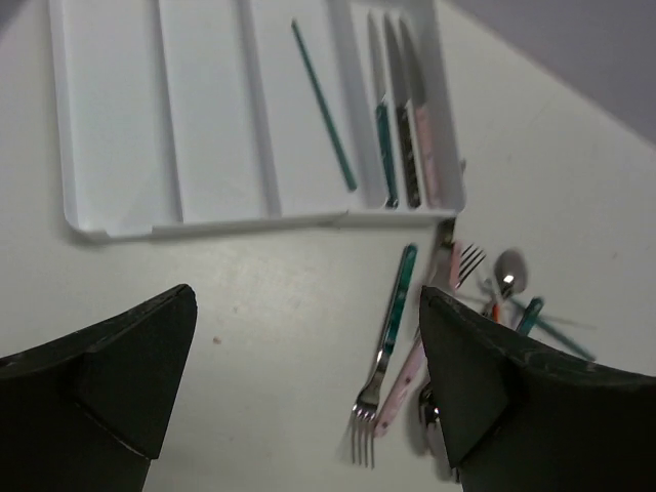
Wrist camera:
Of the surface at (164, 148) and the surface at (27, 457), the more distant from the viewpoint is the surface at (164, 148).
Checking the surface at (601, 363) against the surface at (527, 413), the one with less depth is the surface at (527, 413).
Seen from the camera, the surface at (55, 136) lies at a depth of 32.1 cm.
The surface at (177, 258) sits 33.7 cm from the camera.
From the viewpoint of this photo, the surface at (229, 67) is 38.2 cm away.
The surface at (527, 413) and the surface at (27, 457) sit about 8.6 cm from each other.
